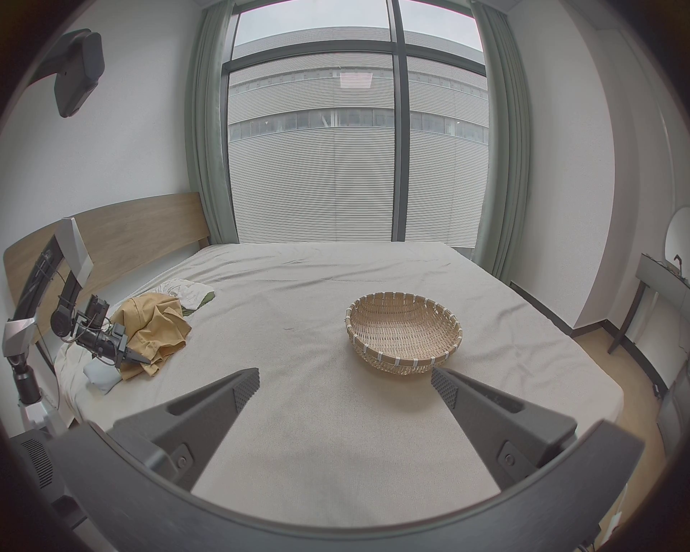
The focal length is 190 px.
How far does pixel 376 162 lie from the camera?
128.1 centimetres

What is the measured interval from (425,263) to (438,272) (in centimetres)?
13.2

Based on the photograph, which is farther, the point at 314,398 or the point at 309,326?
the point at 309,326

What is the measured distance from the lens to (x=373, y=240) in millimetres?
1515

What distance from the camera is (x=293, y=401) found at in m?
0.31

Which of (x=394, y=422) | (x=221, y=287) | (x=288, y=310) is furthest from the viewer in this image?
(x=221, y=287)

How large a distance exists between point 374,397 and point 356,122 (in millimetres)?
1621

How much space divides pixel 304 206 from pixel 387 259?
824 millimetres

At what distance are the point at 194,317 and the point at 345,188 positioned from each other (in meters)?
1.28

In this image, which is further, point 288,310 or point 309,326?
point 288,310

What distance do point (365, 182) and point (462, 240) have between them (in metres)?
0.92

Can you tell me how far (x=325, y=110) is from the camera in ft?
3.66

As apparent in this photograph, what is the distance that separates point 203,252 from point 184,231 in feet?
0.72

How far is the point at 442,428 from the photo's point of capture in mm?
241

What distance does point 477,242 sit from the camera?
4.286ft

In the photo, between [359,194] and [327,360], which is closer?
[327,360]

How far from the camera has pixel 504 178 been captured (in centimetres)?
102.6

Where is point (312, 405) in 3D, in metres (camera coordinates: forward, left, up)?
(0.302, 0.059, -0.238)

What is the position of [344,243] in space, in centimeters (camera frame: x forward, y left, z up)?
(133.1, 0.5, 24.1)

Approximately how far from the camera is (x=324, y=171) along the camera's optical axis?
51.55 inches

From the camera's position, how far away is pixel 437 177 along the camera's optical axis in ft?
3.93

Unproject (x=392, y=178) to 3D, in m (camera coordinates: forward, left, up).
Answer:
(1.326, -0.368, 0.764)

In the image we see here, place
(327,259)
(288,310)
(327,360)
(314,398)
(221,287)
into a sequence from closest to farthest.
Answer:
1. (314,398)
2. (327,360)
3. (288,310)
4. (221,287)
5. (327,259)
